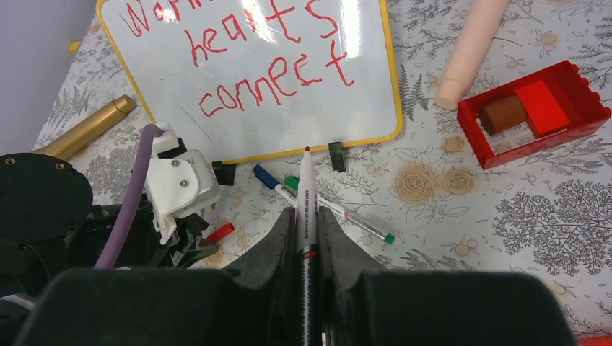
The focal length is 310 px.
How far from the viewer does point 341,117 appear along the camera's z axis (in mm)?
325

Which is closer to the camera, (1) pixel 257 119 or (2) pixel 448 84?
(2) pixel 448 84

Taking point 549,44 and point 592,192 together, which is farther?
point 549,44

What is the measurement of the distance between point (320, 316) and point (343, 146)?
0.866 feet

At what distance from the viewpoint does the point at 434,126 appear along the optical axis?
0.33m

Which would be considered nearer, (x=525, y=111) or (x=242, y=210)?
(x=525, y=111)

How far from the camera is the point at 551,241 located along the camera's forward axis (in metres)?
0.27

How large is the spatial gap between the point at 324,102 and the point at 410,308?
0.30 meters

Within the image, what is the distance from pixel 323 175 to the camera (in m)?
0.36

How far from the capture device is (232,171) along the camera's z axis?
15.78 inches

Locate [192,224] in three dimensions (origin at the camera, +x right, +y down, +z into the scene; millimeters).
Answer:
(-101, 42, 270)

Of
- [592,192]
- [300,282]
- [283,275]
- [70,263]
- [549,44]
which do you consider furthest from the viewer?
[549,44]

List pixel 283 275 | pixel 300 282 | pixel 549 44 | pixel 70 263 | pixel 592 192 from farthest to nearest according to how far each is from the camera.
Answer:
pixel 549 44
pixel 592 192
pixel 70 263
pixel 300 282
pixel 283 275

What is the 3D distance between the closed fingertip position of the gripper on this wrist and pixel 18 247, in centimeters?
16.7

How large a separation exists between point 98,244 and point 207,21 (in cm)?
22.8

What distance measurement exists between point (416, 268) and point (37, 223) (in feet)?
0.95

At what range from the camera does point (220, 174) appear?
38.6 cm

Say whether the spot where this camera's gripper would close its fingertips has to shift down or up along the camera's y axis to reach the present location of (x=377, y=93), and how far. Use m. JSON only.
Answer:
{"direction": "up", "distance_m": 0.100}

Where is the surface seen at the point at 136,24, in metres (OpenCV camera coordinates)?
(-0.185, -0.163, 0.330)

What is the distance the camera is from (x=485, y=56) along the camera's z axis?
0.32 meters

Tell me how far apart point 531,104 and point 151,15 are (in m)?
0.39

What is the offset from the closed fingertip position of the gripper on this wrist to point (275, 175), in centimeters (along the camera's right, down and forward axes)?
(-4.1, -2.0, 23.9)

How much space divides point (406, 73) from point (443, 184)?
0.14m

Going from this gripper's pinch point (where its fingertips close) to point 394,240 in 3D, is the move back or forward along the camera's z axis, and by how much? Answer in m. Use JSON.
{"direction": "forward", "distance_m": 0.163}

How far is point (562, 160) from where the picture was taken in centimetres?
28.1

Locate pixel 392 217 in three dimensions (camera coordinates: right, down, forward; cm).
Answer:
(8.6, 4.2, 32.1)

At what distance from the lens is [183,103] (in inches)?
14.40
